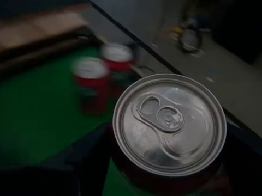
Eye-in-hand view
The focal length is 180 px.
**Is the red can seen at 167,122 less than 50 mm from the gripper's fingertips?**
yep

